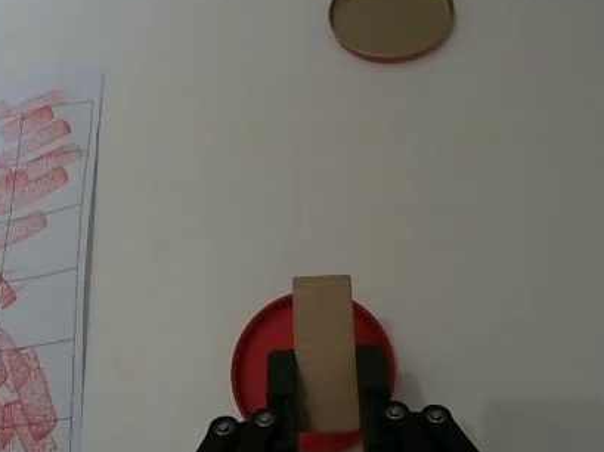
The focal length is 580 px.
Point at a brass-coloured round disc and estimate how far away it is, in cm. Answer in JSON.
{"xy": [392, 15], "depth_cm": 31.1}
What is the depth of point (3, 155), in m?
0.302
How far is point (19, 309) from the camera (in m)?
0.261
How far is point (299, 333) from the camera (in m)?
0.170
